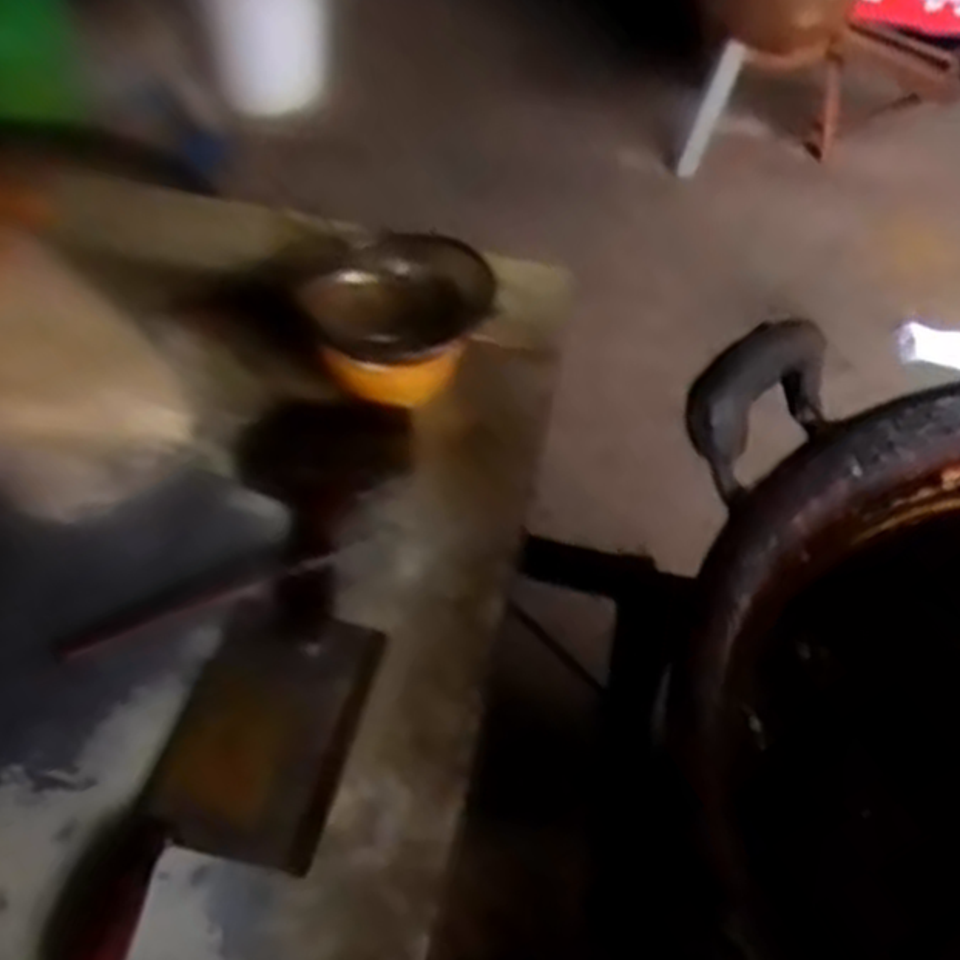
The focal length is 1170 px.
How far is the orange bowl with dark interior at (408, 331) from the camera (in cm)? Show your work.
Endpoints: (296, 296), (496, 296)
Real size ~ 15.9 cm
Apparent size = 496 - 296 = 200 px
Depth = focal length * real size / apparent size = 1170 * 15.9 / 200 = 93.0 cm
